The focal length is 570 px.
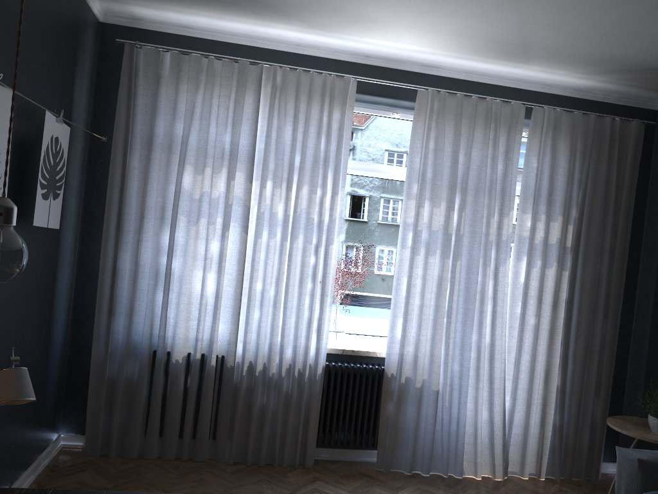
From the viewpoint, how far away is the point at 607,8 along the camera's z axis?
3051 mm

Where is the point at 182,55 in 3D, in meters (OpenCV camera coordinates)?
(-1.00, -1.36, 3.87)

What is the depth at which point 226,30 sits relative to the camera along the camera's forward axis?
398 centimetres

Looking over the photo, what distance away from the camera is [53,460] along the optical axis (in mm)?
3710

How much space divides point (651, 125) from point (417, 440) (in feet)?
10.2

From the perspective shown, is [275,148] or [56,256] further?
[275,148]

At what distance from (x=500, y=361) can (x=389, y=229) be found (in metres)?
1.30

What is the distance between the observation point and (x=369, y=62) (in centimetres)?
420

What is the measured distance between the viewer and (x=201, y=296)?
391cm

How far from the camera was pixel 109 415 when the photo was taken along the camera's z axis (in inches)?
153

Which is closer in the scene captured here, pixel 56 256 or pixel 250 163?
pixel 56 256

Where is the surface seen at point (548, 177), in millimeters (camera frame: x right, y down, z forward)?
(1646, -586, 4274)

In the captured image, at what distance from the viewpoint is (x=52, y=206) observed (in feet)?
9.90

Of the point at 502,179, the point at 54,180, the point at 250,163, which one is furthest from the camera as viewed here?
the point at 502,179

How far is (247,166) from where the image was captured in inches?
155

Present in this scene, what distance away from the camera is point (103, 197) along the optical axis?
3961 mm

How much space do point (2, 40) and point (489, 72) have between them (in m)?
3.20

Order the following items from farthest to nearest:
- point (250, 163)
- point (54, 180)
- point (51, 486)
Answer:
point (250, 163), point (51, 486), point (54, 180)

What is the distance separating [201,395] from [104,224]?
4.40 ft

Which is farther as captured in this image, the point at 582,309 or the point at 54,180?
the point at 582,309

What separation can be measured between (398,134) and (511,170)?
92 cm

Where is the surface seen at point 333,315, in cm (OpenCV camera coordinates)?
(4, 44, 423)

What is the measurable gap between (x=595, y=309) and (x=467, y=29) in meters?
2.31
